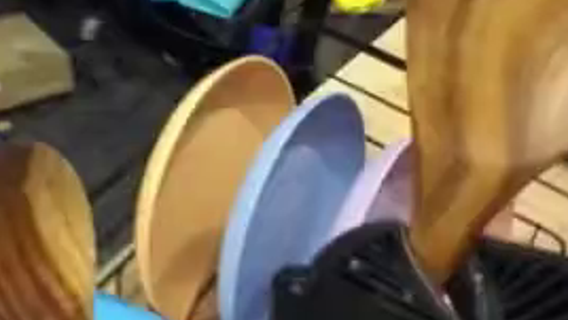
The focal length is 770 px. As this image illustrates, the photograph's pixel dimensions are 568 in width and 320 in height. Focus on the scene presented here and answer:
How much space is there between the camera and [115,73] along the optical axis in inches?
84.74

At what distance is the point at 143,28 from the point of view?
2233mm

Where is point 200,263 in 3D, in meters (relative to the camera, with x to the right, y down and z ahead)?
(-0.055, 0.068, 0.501)

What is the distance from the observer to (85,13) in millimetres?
2332

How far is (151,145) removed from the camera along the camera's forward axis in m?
1.97

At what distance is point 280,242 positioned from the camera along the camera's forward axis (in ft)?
1.50

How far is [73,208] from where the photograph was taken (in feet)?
1.04

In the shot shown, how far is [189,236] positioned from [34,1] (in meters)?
2.03

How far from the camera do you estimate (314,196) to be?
507 mm

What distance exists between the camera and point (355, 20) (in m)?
2.07

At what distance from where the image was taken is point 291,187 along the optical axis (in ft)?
1.59

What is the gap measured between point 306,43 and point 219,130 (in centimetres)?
147.2

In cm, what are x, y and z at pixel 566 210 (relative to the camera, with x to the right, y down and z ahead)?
(25.5, 4.6, 70.6)

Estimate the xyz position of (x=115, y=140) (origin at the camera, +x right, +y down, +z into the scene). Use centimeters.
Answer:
(-43.0, -4.8, 195.4)
